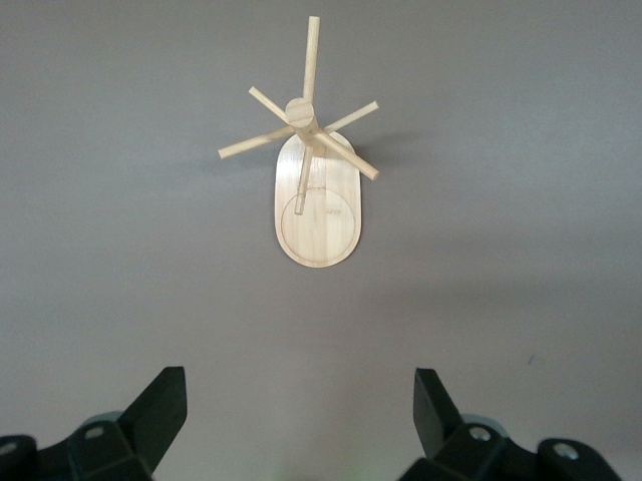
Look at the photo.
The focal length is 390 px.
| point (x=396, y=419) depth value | 26 in. |
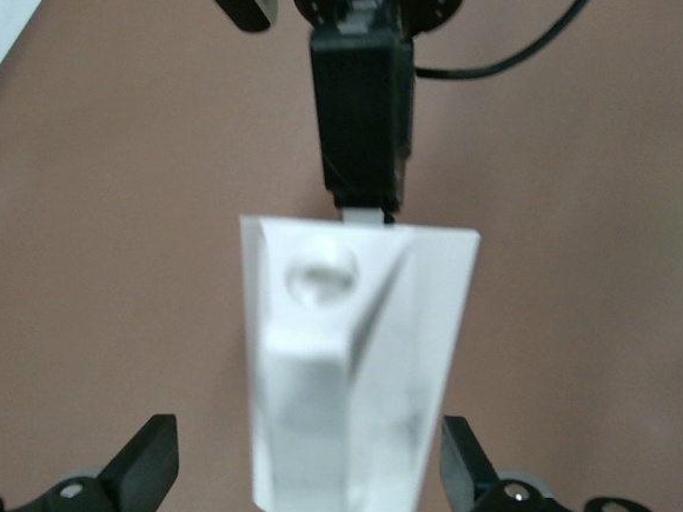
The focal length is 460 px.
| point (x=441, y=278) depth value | 10 in. |
